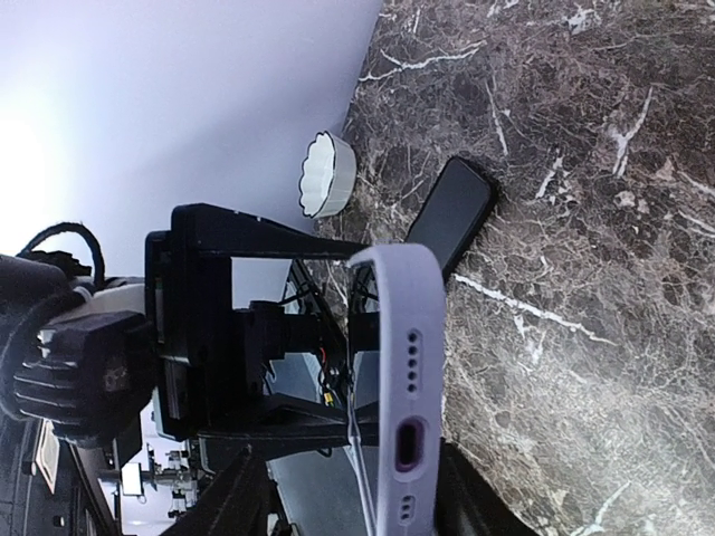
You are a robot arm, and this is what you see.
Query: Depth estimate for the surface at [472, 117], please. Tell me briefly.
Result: The camera is 34.9 centimetres from the surface at [472, 117].
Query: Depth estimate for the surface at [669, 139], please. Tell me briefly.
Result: The camera is 17.7 centimetres from the surface at [669, 139].
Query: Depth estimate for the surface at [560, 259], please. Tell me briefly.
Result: The camera is 25.8 centimetres from the surface at [560, 259].
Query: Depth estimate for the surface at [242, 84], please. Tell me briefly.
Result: The camera is 57.5 centimetres from the surface at [242, 84].
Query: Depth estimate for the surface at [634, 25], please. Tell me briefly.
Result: The camera is 18.6 centimetres from the surface at [634, 25].
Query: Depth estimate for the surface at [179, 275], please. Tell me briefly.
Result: The camera is 15.3 centimetres from the surface at [179, 275].
